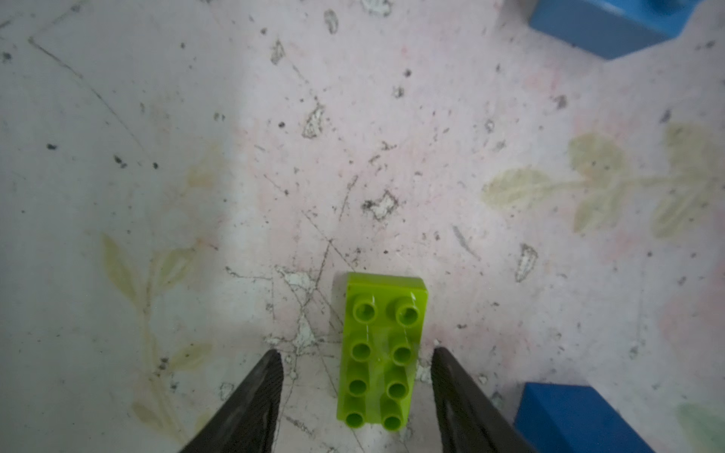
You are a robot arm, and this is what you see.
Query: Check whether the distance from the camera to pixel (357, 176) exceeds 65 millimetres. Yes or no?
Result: yes
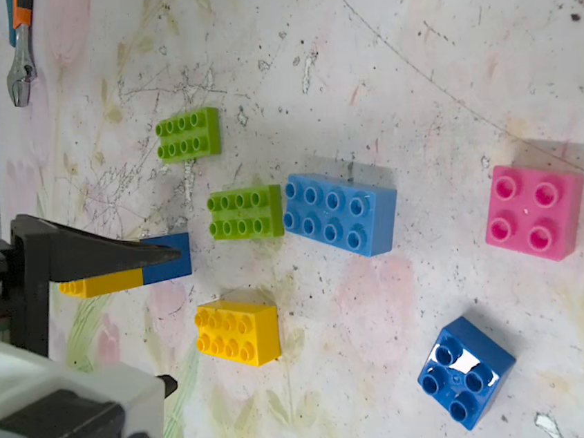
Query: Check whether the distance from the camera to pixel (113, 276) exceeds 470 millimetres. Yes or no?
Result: no
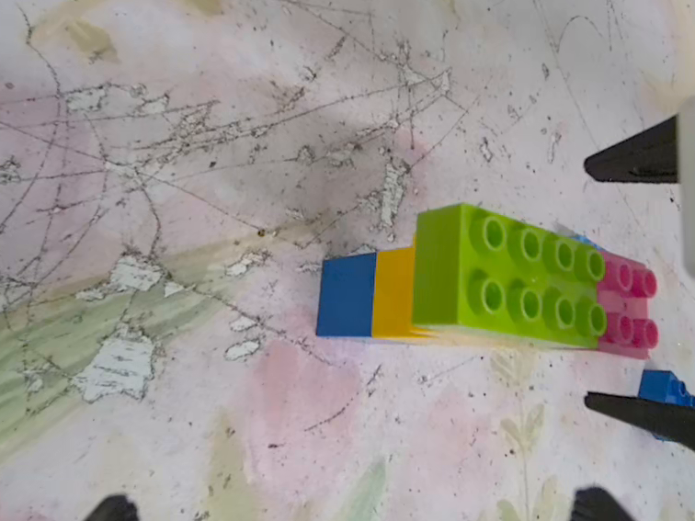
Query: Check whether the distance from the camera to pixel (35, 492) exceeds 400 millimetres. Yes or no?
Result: no
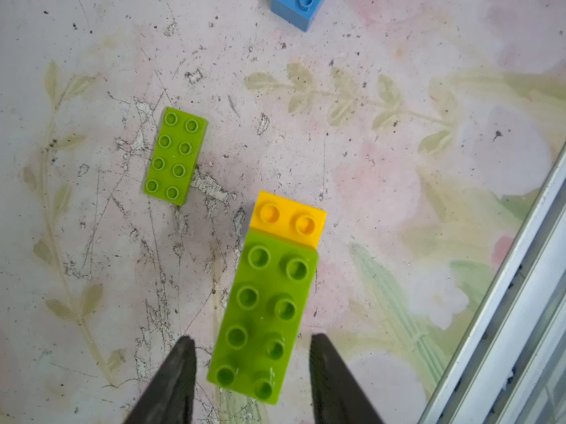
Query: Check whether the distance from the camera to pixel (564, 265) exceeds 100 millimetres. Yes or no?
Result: yes
